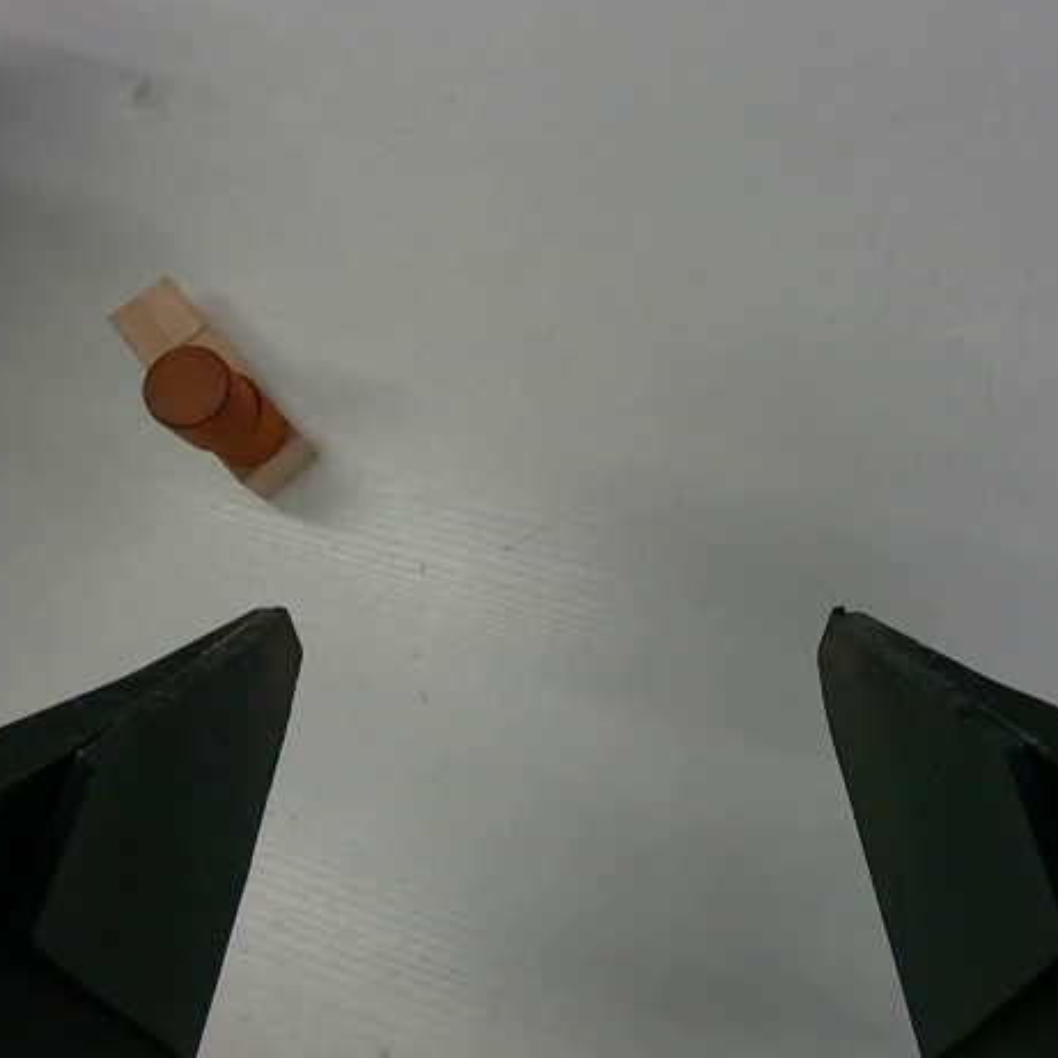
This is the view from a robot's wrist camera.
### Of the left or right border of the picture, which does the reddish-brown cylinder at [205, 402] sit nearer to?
left

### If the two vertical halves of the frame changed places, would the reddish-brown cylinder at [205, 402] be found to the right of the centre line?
yes

